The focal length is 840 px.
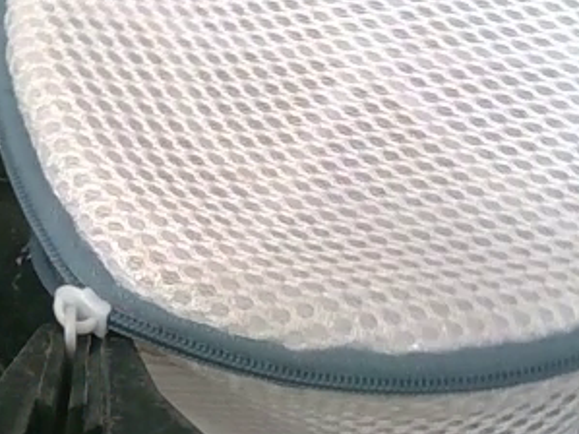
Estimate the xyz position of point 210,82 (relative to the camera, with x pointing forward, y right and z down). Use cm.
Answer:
(15.7, -1.5, -2.5)

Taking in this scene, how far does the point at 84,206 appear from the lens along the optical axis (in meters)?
0.139

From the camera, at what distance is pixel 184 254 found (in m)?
0.137

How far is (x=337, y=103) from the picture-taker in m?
0.158

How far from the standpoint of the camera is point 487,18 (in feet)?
0.559

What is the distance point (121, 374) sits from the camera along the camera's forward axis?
110mm

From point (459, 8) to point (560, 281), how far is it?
58 millimetres

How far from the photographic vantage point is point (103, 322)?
0.429 ft

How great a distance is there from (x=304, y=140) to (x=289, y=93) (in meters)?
0.010

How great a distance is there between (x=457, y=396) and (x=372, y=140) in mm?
46

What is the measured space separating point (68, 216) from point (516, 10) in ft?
0.308

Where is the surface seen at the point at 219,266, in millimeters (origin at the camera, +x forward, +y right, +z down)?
(137, -12, 8)

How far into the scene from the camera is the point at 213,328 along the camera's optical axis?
0.132 meters

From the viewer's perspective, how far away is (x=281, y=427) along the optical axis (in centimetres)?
15.7

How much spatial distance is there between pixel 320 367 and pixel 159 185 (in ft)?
0.134

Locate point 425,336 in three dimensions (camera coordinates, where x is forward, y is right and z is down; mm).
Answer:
(136, 20, 19)

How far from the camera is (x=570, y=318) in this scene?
0.140 meters

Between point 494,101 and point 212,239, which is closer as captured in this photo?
point 212,239
